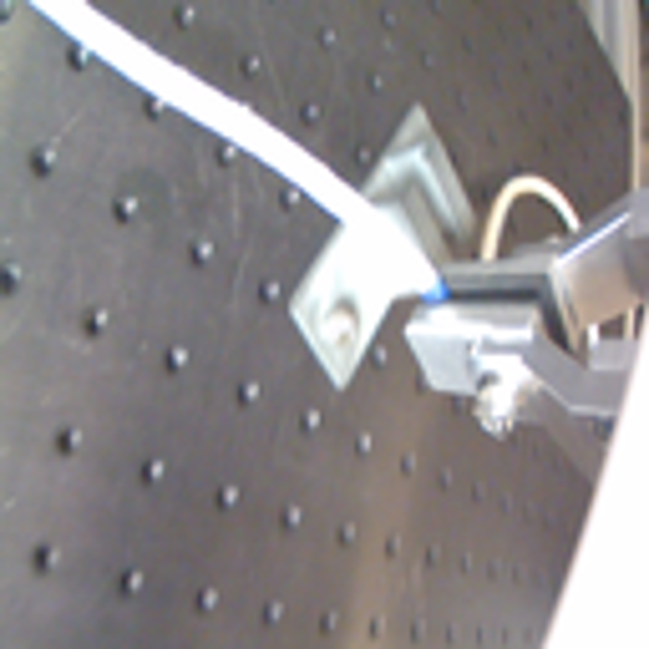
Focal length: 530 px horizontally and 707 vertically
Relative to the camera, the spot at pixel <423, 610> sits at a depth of 0.208 metres.
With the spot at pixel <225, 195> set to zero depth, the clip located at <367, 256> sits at 0.030 metres.
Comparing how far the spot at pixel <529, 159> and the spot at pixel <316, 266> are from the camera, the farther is the spot at pixel <529, 159>.
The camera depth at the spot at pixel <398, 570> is 0.199 metres.
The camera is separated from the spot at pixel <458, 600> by 0.223 metres.
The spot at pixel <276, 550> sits 0.166 metres from the camera.
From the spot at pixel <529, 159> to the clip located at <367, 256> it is 0.132 metres.
